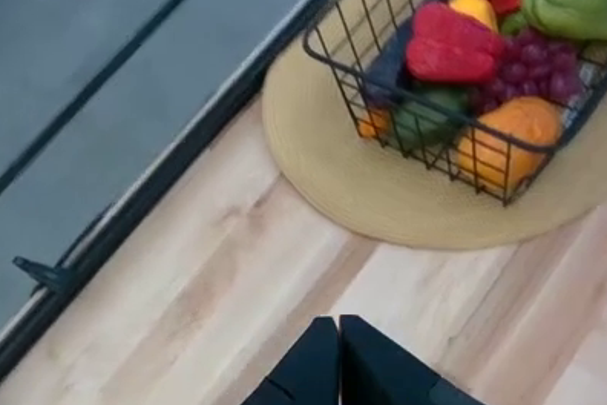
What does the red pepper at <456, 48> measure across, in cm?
7.3 cm, roughly.
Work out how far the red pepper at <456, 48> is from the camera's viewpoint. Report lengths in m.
Estimated at 0.402 m.
